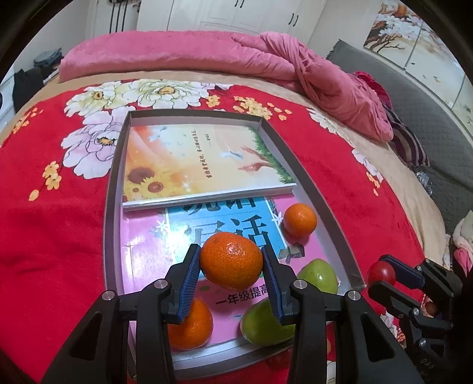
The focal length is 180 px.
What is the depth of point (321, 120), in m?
0.417
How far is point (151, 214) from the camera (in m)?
0.163
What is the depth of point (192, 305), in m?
0.099
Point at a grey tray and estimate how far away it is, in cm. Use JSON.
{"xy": [116, 165], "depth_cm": 15.9}
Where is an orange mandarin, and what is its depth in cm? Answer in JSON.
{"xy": [231, 260], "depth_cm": 10.0}
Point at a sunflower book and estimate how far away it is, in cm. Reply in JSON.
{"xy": [201, 165], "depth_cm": 20.8}
